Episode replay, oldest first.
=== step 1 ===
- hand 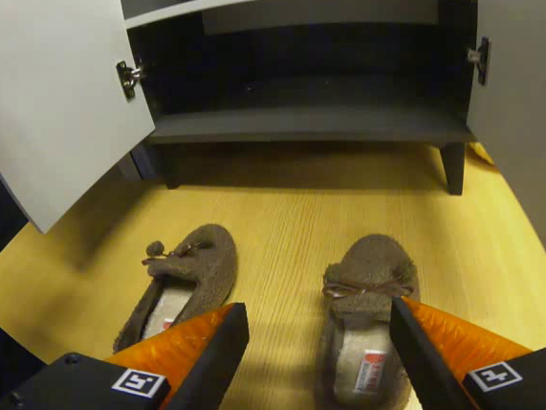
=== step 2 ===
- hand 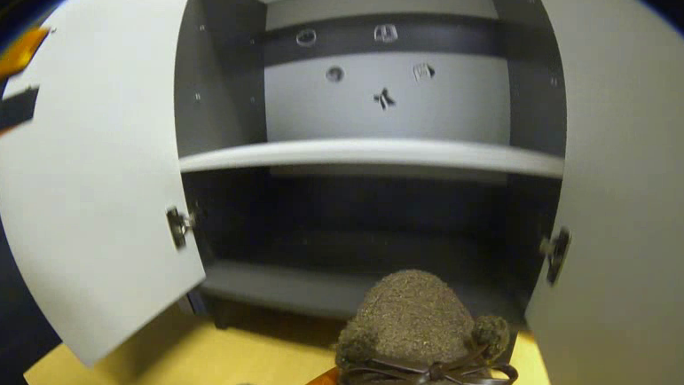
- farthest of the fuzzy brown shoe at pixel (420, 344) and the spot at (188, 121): The spot at (188, 121)
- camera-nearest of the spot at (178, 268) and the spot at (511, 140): The spot at (178, 268)
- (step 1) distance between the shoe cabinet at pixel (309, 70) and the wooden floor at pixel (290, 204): 13.2 in
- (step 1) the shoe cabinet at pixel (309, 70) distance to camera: 22.2 in
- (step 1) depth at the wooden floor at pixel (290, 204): 17.5 in
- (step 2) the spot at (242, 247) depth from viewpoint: 19.0 in
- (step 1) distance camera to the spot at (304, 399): 8.8 in
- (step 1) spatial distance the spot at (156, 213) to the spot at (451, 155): 18.1 in
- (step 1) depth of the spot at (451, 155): 14.4 in
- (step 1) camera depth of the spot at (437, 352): 3.5 in
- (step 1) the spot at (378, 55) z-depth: 19.9 in
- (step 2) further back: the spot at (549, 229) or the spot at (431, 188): The spot at (431, 188)
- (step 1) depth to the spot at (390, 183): 17.4 in
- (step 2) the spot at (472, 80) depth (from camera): 17.9 in
